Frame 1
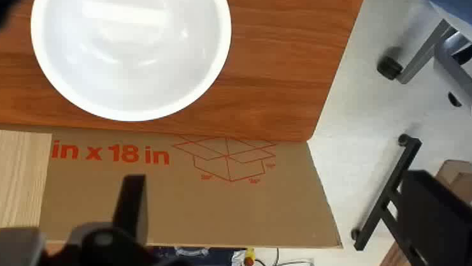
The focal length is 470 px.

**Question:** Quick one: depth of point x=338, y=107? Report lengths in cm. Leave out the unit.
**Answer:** 166.9

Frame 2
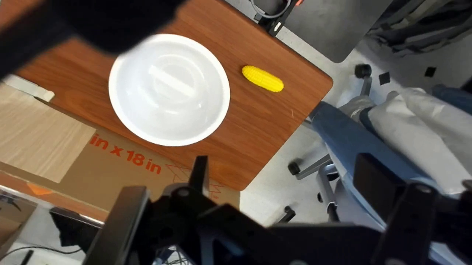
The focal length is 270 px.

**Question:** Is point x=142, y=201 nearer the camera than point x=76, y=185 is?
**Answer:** Yes

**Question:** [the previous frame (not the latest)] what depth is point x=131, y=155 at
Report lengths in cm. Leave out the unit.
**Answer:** 61.4

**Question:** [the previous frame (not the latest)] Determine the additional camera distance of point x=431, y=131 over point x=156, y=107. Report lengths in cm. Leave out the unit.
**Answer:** 126.1

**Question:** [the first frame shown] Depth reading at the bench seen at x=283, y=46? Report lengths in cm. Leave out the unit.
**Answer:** 60.2

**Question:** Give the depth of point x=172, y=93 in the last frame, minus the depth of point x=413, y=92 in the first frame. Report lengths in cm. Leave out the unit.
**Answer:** -116.0

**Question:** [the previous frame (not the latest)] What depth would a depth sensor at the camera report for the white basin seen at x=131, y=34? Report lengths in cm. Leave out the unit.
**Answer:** 54.7

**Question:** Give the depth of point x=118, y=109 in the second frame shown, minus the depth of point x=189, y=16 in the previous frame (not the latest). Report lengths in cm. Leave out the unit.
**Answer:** -7.6

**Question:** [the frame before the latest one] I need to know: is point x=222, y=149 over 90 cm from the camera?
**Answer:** No

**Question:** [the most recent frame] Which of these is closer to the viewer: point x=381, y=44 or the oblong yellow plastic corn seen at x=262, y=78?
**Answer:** oblong yellow plastic corn seen at x=262, y=78

